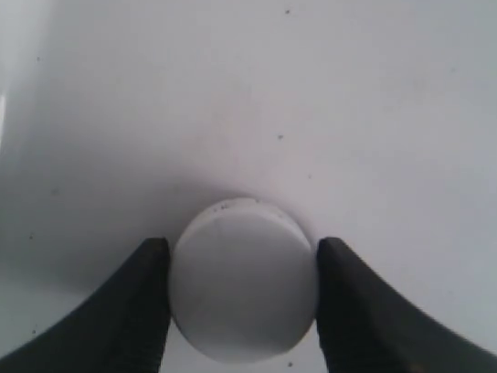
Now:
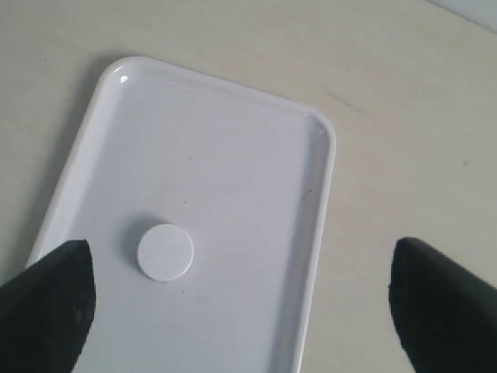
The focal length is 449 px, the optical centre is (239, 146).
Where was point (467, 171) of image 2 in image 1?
out of view
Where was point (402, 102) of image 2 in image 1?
out of view
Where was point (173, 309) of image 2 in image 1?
out of view
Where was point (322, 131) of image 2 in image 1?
out of view
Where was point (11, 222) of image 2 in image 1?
out of view
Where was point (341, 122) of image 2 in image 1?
out of view
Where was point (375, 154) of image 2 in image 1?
out of view
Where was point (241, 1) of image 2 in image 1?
out of view
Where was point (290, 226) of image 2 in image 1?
out of view
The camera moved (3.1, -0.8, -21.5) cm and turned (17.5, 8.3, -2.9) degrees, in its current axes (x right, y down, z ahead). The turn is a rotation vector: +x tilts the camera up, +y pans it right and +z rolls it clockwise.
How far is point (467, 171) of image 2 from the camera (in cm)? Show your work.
In image 1: out of view, so can't triangulate
Depth: about 38.5 cm
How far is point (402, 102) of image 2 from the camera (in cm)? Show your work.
In image 1: out of view, so can't triangulate
Depth: about 39.4 cm
